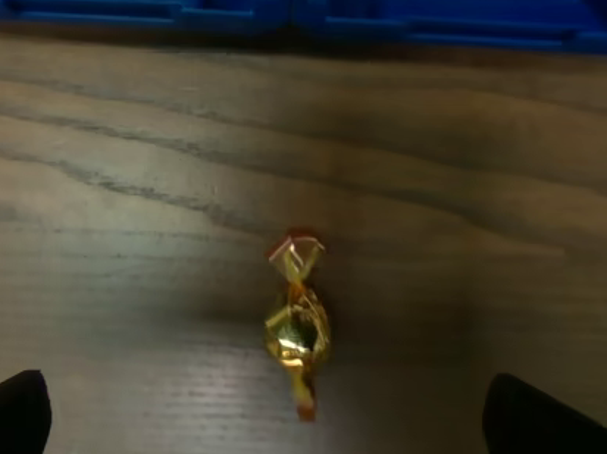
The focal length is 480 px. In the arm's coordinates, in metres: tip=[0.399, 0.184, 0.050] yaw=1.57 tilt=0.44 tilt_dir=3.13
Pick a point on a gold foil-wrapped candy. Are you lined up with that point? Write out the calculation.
Gold foil-wrapped candy: at (297, 323)
Going straight down, the gripper lands at: (272, 312)
Error right in the picture ≈ 0.008 m
Error up in the picture ≈ -0.004 m
Picture right, in the arm's axes = (cos(yaw), sin(yaw)) = (cos(1.57), sin(1.57)) = (0.001, 1.000)
Picture up, in the arm's axes = (-sin(yaw), cos(yaw)) = (-1.000, 0.001)
Move = error right × picture right + error up × picture up = 0.008 × (0.001, 1.000) + (-0.004) × (-1.000, 0.001) = (0.004, 0.008) m
New position = tip + move = (0.399, 0.184) + (0.004, 0.008) = (0.403, 0.192) m
Distance to move = √(0.004² + 0.008²) = 0.009 m
Lined up (within 0.02 m)? 0.009 < 0.02, so yes
